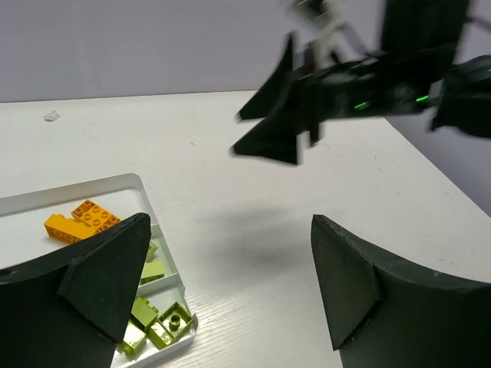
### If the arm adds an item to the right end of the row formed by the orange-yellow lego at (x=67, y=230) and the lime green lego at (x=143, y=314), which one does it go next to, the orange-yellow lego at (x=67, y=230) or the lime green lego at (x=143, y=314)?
the lime green lego

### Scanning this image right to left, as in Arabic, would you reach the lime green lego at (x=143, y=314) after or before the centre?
after

